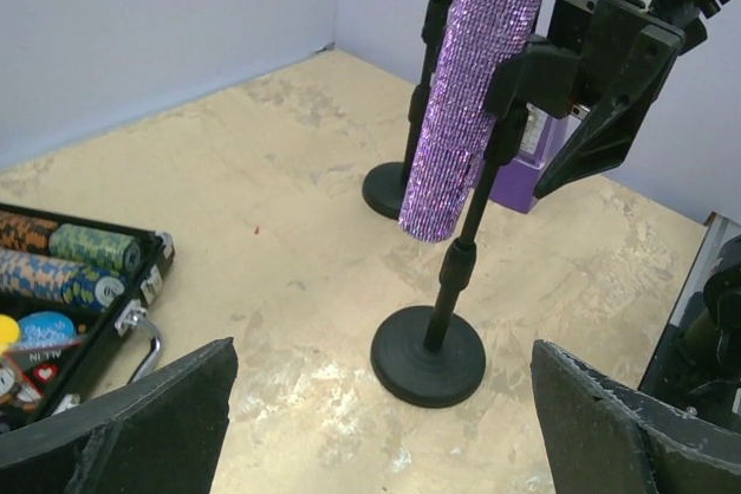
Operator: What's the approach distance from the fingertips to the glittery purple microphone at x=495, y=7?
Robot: 16.4 cm or so.
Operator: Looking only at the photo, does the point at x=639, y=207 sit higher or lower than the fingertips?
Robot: In the photo, the point at x=639, y=207 appears higher than the fingertips.
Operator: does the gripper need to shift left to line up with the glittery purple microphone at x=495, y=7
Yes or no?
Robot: No
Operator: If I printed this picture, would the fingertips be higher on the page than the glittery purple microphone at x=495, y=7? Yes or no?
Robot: No.
